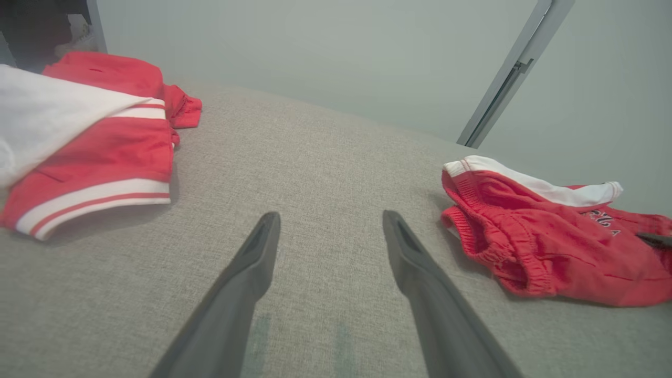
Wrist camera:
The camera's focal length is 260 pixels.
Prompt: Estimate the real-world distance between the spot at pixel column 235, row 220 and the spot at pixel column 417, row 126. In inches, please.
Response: It's about 23.9 inches.

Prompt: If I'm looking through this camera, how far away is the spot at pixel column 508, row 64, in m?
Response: 0.578 metres.

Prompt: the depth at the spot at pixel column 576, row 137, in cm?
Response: About 66.4 centimetres from the camera.

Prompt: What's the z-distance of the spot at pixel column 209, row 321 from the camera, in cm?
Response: The spot at pixel column 209, row 321 sits about 6.1 centimetres away.

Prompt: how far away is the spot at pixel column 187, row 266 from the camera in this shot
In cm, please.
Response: It's about 15.5 centimetres away.

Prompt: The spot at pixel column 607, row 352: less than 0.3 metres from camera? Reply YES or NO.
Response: YES

